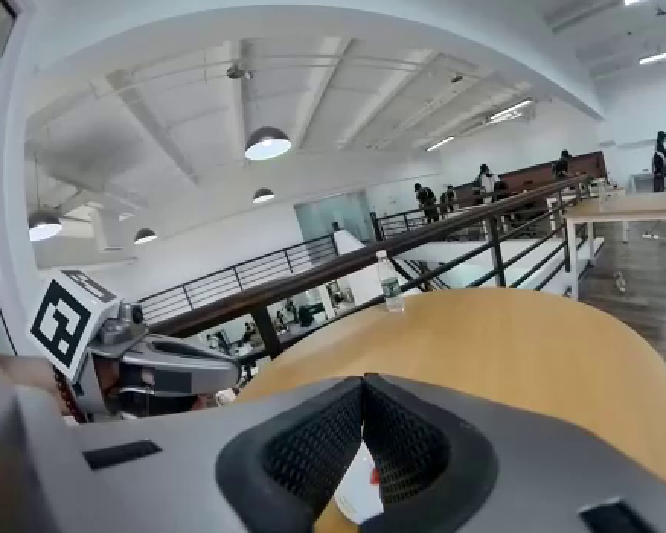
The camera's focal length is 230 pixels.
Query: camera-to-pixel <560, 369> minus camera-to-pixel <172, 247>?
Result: -474 centimetres
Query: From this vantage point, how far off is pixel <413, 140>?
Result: 599 centimetres
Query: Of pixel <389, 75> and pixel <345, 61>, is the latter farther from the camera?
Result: no
